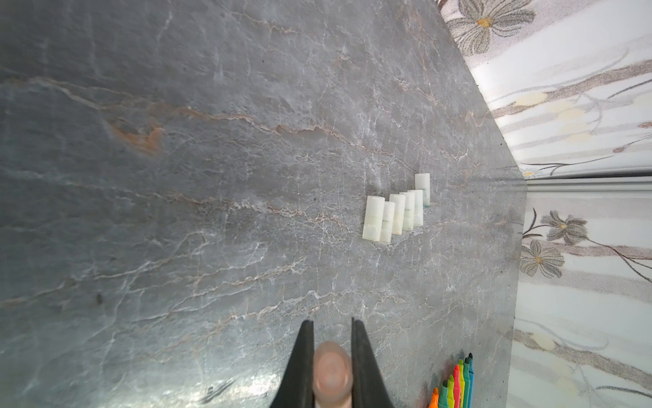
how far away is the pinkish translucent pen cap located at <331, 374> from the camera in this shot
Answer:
about 7 cm
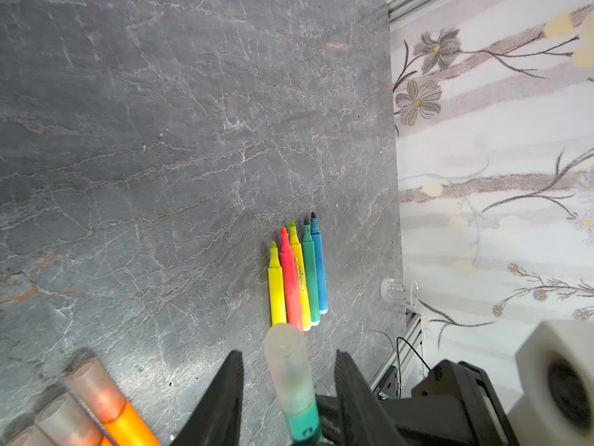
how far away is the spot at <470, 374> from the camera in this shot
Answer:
about 14 cm
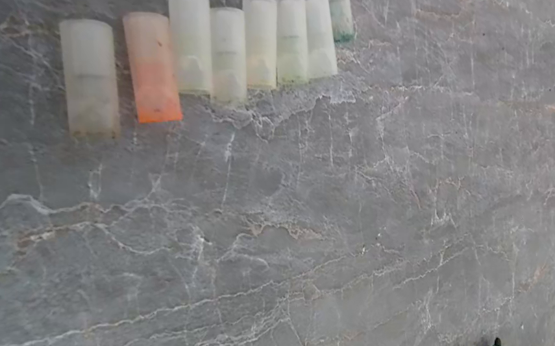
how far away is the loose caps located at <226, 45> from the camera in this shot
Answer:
about 19 cm
